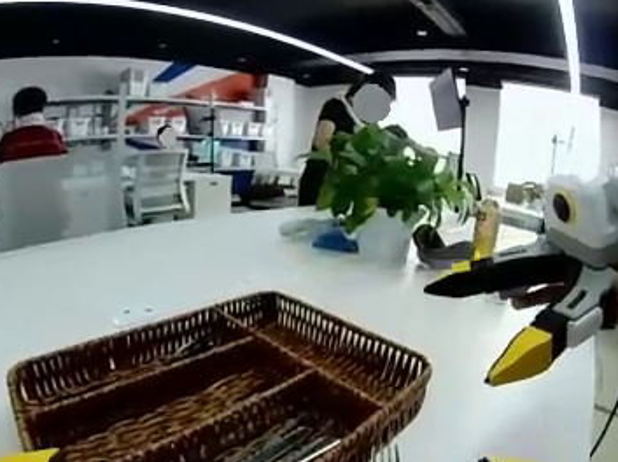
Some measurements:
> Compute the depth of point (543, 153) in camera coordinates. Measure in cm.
376.9 centimeters
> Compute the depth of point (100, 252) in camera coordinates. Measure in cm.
77.5 centimeters
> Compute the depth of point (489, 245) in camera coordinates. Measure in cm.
80.0 centimeters
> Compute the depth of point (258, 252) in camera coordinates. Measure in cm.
87.2 centimeters
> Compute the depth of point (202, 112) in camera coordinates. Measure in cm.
444.0 centimeters
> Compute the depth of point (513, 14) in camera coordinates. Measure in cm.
301.6 centimeters
